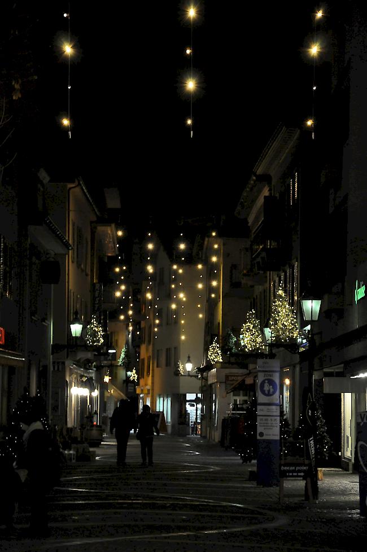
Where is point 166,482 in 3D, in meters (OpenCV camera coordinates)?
(-0.39, 4.71, 25.44)

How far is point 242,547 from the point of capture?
44.7 ft

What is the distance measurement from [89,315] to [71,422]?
871 centimetres

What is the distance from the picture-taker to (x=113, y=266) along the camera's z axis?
7769 cm

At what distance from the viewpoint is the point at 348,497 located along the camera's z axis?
71.5 feet

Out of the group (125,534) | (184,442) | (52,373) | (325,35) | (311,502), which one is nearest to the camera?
(125,534)

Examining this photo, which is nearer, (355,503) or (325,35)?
(355,503)

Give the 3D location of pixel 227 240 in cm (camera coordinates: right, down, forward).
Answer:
(257, -208, 6469)

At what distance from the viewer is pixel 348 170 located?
3033 cm

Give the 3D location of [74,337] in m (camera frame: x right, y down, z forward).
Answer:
(-4.34, 2.44, 44.50)

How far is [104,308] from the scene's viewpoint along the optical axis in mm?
69500

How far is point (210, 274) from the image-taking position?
243 feet

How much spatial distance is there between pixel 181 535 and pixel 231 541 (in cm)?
82

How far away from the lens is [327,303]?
30.7 meters

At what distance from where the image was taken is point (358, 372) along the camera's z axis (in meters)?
27.0

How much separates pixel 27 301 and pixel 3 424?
223 inches

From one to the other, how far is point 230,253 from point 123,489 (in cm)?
4225

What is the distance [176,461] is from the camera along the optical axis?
3594 cm

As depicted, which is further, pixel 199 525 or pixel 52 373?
pixel 52 373

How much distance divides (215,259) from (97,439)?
25725 mm

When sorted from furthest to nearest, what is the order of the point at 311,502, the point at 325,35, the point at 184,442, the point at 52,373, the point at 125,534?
1. the point at 184,442
2. the point at 52,373
3. the point at 325,35
4. the point at 311,502
5. the point at 125,534

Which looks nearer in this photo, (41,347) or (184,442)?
(41,347)

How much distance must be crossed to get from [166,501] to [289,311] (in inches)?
739
